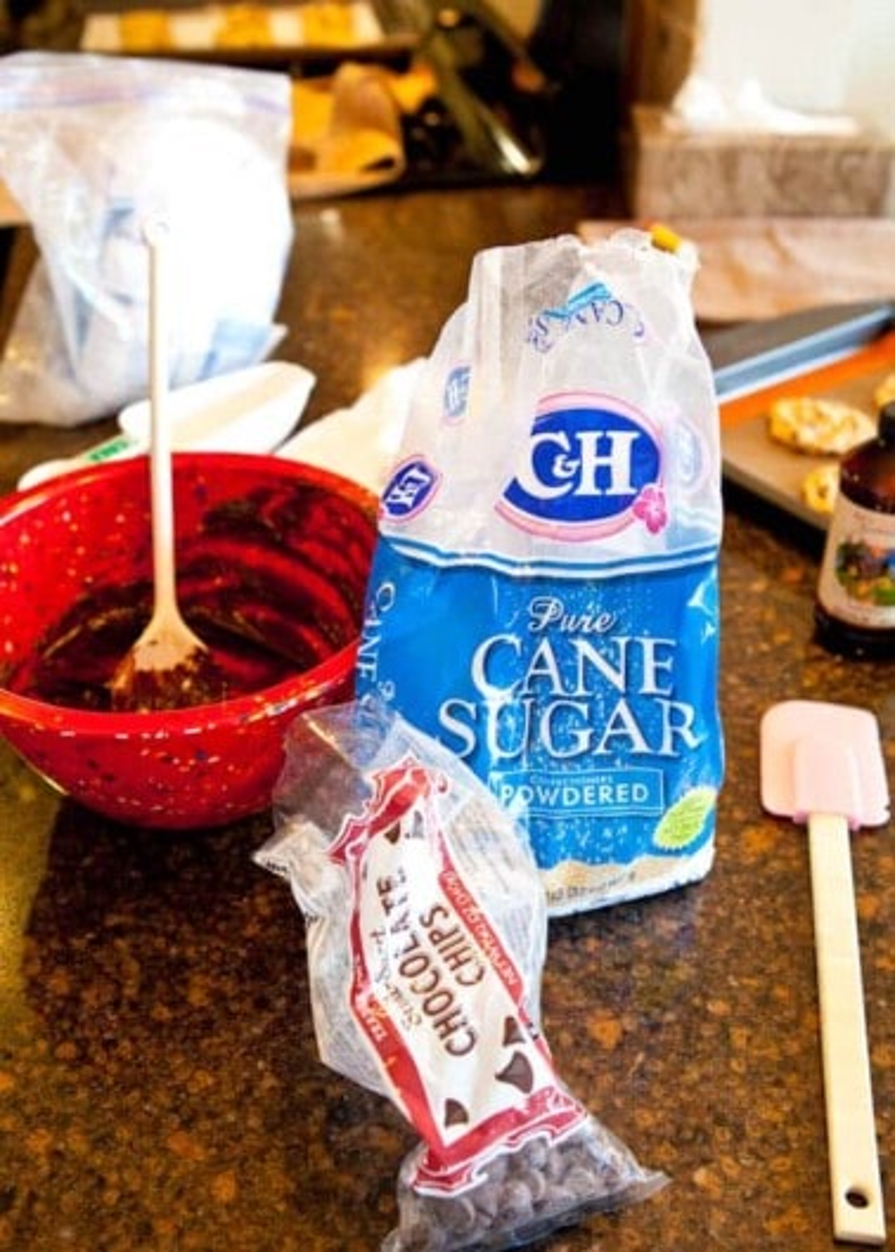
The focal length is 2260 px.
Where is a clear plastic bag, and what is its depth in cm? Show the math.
Location: (436, 981)
Opposite edges: (337, 706), (531, 1236)
Apparent span = √((531 − 337)² + (1236 − 706)²) = 564 px
True span ≈ 19.4 cm
Depth = focal length × true span ÷ apparent span = 2260 × 19.4 ÷ 564 = 77.7 cm
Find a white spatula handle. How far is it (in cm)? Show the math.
Location: (846, 1037)
Opposite edges: (827, 815), (860, 1241)
Apparent span = √((860 − 827)² + (1241 − 815)²) = 427 px
True span ≈ 15.9 cm
Depth = focal length × true span ÷ apparent span = 2260 × 15.9 ÷ 427 = 84.2 cm
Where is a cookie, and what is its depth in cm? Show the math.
Location: (818, 424)
Opposite edges: (770, 420), (874, 431)
Apparent span = √((874 − 770)² + (431 − 420)²) = 105 px
True span ≈ 5.7 cm
Depth = focal length × true span ÷ apparent span = 2260 × 5.7 ÷ 105 = 122.7 cm
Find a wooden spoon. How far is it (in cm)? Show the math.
Location: (166, 630)
Opposite edges: (157, 223), (166, 706)
Apparent span = √((166 − 157)² + (706 − 223)²) = 483 px
True span ≈ 20.2 cm
Depth = focal length × true span ÷ apparent span = 2260 × 20.2 ÷ 483 = 94.5 cm
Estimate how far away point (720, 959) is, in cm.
88.1
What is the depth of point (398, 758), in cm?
81.9
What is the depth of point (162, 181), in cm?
121.0
